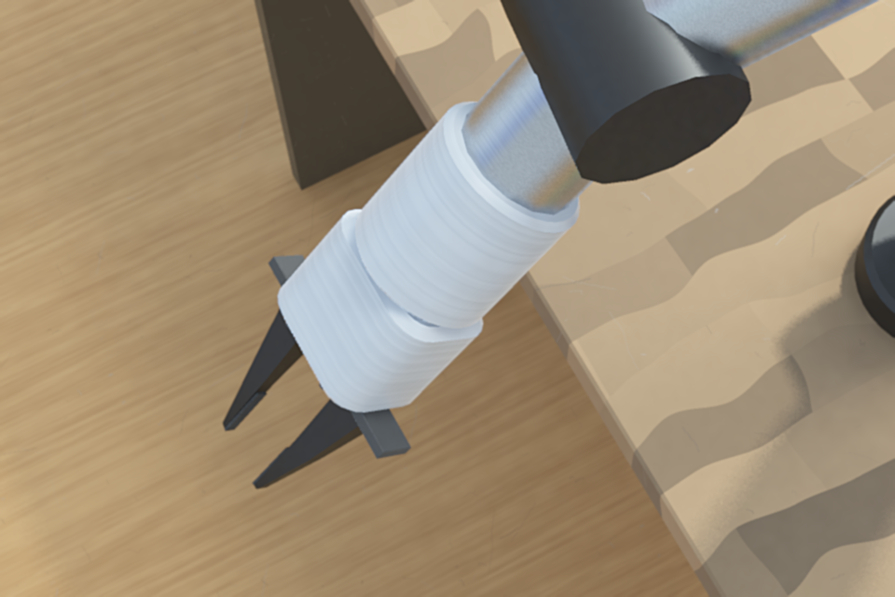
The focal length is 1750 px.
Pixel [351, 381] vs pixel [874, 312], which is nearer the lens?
Pixel [351, 381].
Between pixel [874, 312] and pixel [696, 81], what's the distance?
Around 15.7 inches.
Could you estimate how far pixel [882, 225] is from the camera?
Around 39.3 inches.
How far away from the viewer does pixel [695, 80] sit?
Around 25.4 inches.
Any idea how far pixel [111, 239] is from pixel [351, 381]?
Around 39.2 inches.
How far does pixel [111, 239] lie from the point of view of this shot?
Around 67.4 inches.
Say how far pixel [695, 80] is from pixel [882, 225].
Around 15.3 inches.
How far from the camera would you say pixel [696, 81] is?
Around 25.4 inches.
